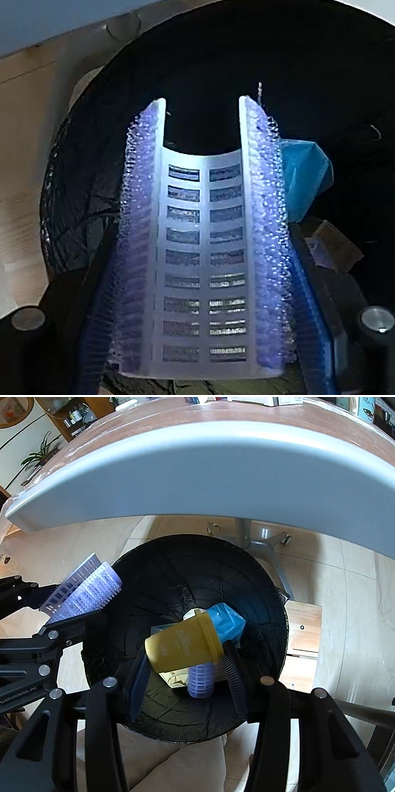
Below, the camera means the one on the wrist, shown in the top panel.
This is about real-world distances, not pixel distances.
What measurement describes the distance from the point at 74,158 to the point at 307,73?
0.495 feet

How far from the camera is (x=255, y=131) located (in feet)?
0.360

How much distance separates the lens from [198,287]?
0.310ft

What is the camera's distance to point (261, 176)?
105 mm

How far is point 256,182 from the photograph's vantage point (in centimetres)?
10.3

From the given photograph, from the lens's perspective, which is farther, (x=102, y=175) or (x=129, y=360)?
(x=102, y=175)

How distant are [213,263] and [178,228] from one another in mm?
11

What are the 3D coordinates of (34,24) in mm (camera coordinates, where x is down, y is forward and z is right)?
(-29, 66, -28)

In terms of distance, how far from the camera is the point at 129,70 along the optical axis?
0.207m

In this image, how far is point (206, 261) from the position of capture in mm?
97

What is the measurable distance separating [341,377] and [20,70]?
3.215 ft

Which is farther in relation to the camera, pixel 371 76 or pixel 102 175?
pixel 371 76

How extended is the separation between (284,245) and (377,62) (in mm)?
176

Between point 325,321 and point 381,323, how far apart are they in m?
0.011

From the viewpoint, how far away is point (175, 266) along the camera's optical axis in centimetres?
9.6

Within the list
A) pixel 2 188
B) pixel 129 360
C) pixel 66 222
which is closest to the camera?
pixel 129 360

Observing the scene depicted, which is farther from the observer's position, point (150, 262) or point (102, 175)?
point (102, 175)

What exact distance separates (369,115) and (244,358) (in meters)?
0.228

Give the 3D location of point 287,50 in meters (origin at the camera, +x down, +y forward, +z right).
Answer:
(-0.083, 0.237, 0.052)

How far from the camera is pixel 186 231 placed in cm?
9.9

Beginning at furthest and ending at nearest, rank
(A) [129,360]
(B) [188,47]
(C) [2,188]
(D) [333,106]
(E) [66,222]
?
(C) [2,188] → (D) [333,106] → (B) [188,47] → (E) [66,222] → (A) [129,360]

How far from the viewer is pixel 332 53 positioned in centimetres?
23.7

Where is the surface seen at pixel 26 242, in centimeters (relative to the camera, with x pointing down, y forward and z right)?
(4.9, 41.6, -17.1)
